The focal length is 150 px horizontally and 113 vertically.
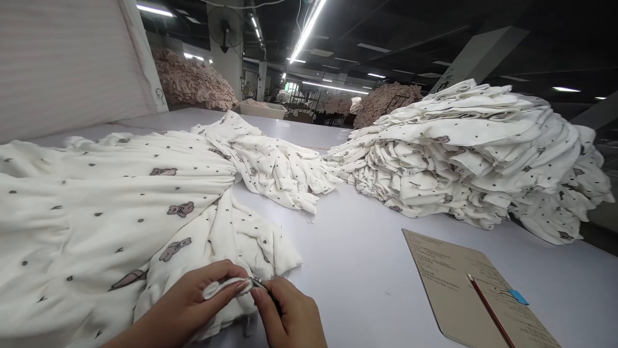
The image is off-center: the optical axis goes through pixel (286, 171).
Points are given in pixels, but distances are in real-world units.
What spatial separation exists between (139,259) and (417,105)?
1.021 meters

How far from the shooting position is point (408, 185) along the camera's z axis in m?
0.559

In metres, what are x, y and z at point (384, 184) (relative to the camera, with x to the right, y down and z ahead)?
(0.403, 0.070, 0.619)

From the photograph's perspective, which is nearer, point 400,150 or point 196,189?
point 196,189

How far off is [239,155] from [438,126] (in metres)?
0.680

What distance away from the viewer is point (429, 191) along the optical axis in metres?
0.548

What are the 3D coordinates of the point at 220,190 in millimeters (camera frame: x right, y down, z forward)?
(-194, 75, 449)

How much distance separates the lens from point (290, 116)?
5.779m

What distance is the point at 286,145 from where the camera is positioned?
68.8 cm

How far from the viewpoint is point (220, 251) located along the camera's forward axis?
0.255 meters

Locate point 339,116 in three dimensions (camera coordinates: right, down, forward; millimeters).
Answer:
(1985, -2779, 5649)

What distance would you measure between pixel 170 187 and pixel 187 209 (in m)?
0.073

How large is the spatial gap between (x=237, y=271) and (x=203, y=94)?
3345mm

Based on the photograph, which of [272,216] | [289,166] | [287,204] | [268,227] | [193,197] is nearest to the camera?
[193,197]

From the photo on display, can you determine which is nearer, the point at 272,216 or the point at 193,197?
the point at 193,197

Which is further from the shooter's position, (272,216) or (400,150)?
(400,150)

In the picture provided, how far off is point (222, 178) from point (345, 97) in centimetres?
640.2

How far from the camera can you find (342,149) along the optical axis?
80.7 centimetres

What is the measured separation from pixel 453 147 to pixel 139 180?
0.851m

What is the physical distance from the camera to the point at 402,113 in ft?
2.003

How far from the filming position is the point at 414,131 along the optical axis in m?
0.523

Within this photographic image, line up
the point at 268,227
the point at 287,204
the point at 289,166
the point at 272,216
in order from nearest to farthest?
the point at 268,227
the point at 272,216
the point at 287,204
the point at 289,166

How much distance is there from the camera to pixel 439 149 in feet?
1.685
